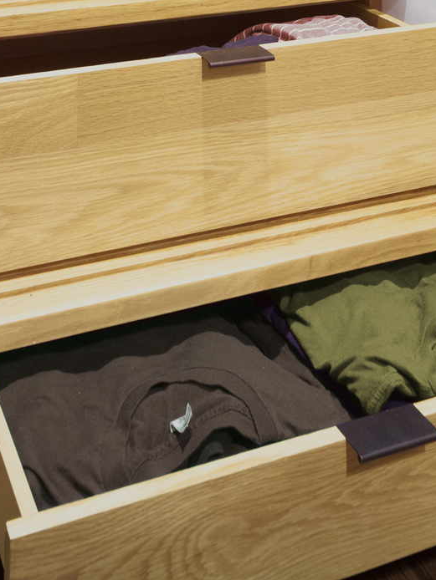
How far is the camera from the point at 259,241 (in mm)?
1112

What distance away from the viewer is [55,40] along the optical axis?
1.53 metres

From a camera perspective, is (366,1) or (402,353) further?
(366,1)

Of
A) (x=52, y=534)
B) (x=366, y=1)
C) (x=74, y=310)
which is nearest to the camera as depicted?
(x=52, y=534)

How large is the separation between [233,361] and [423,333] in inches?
8.0

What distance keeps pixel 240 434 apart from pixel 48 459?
0.18 metres

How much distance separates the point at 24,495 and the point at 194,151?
1.35 feet

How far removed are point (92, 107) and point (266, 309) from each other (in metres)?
0.32

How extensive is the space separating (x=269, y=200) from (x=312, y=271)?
3.9 inches

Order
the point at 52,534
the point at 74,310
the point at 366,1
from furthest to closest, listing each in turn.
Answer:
1. the point at 366,1
2. the point at 74,310
3. the point at 52,534

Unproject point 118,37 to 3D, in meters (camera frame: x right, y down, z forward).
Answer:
(-0.15, -0.39, 1.51)

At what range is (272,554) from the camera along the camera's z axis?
859 millimetres

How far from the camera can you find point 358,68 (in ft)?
3.66

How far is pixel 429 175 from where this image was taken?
3.98ft

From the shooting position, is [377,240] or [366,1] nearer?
[377,240]

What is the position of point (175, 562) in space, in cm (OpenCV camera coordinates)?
(-3, 21, 82)

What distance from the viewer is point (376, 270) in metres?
1.16

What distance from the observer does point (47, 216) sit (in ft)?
3.37

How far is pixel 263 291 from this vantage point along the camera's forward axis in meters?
1.14

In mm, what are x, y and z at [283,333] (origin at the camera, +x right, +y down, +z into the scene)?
(73, 47, 1125)

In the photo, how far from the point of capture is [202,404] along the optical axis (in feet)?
3.21

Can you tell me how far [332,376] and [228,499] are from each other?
0.25 m
